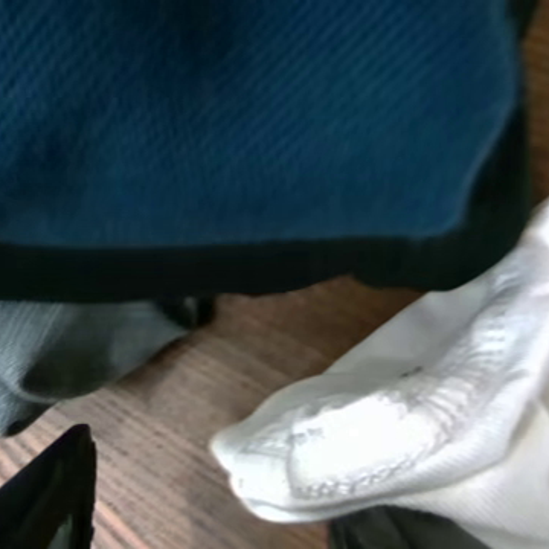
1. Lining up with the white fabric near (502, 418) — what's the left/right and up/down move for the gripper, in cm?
right by 5.1 centimeters and up by 1.2 centimeters
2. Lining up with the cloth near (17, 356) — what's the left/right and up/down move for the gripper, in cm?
left by 3.9 centimeters and up by 1.3 centimeters
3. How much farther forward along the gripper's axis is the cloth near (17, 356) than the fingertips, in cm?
1.3 centimeters
